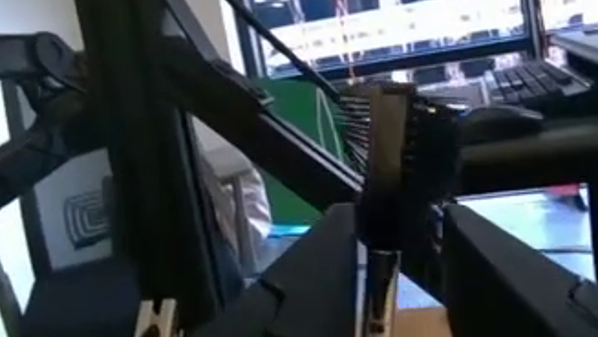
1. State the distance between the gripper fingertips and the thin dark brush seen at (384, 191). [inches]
0.4 inches.
